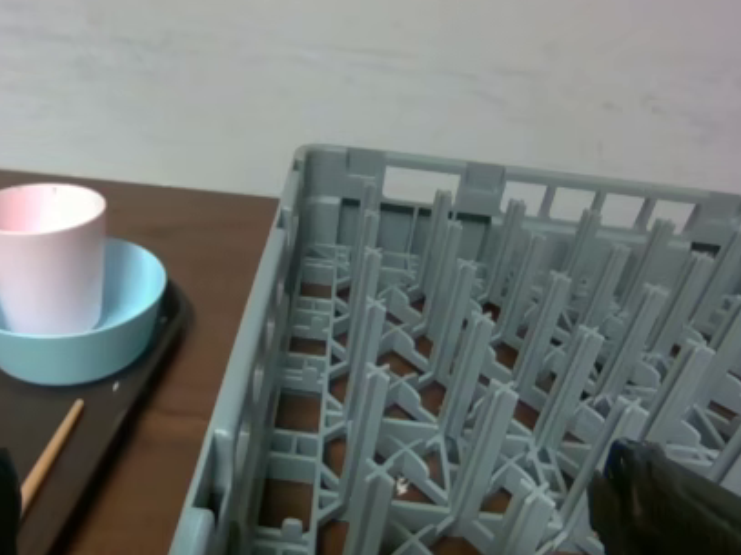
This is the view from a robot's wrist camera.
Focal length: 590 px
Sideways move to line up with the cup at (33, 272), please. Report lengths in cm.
left 14.5 cm
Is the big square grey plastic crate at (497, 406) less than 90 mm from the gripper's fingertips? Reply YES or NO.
NO
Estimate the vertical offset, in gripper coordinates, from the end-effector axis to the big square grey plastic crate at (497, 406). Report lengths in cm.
down 7.6 cm
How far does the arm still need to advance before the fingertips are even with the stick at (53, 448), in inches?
6.3 in
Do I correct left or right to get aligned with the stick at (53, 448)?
left
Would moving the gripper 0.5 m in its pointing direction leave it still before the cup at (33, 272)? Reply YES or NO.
NO
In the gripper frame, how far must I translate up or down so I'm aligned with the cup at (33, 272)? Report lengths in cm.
down 5.9 cm
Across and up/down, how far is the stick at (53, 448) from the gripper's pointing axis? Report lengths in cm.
left 12.3 cm / down 12.8 cm
